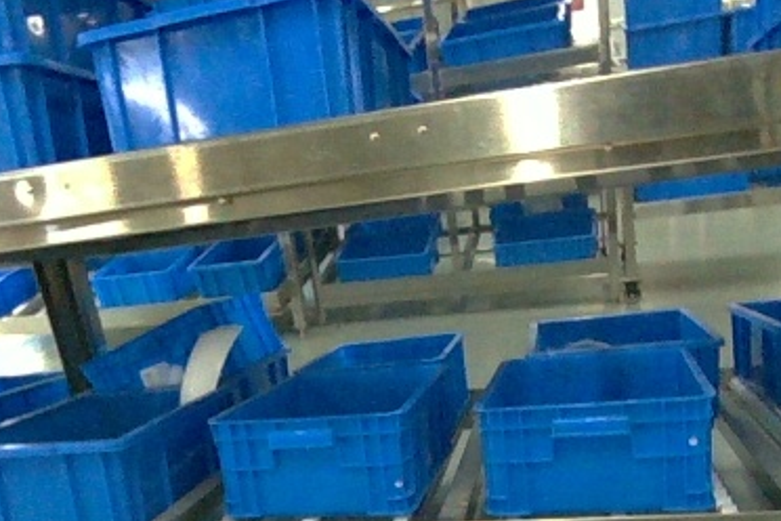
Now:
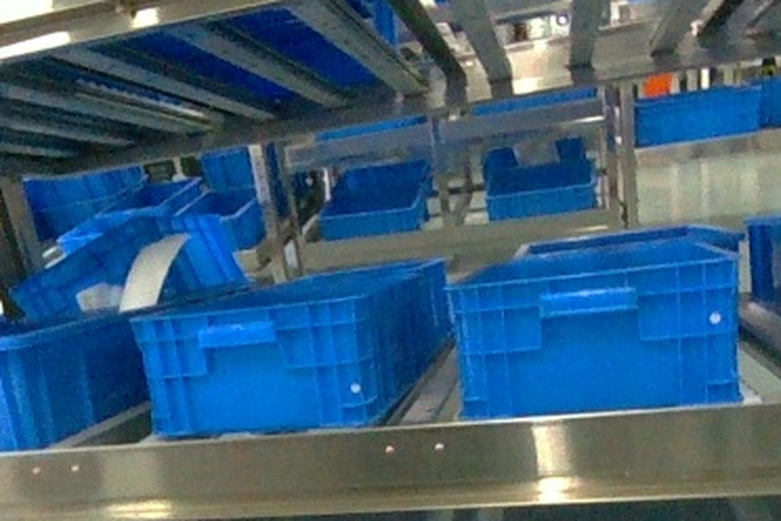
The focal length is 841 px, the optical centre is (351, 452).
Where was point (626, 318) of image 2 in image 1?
[622, 440]
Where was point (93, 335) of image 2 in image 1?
[172, 427]
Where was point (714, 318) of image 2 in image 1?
[693, 441]
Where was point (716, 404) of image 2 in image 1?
[690, 512]
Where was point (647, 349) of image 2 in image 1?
[638, 464]
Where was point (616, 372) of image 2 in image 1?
[613, 481]
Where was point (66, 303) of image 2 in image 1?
[130, 379]
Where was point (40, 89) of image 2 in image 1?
hidden
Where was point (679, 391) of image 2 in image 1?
[663, 498]
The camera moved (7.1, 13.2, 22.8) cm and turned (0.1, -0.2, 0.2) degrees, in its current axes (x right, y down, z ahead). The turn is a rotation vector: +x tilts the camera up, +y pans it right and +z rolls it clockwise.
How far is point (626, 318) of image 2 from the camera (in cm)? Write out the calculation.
In image 1: (622, 440)
Lens distortion: small
Without the rotation = (622, 440) rotated by (-0.1, 0.2, -0.2) degrees = (625, 441)
Shift in y = 441 - 318 = 123 px
Pixels from centre = 441 - 452 = -11 px
Depth = (focal length · move down - pixels from centre · move ahead) / shift = (841 · 13.2 - (-11) · 22.8) / 123 = (11101.2 - (-250.8)) / 123 = 11352 / 123 = 92.3 cm
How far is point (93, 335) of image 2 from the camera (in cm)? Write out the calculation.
In image 1: (172, 427)
Lens distortion: small
Without the rotation = (172, 427) rotated by (-0.1, 0.2, -0.2) degrees = (175, 429)
Shift in y = 429 - 335 = 94 px
Pixels from centre = 429 - 452 = -23 px
Depth = (focal length · move down - pixels from centre · move ahead) / shift = (841 · 13.2 - (-23) · 22.8) / 94 = (11101.2 - (-524.4)) / 94 = 11625.6 / 94 = 123.7 cm
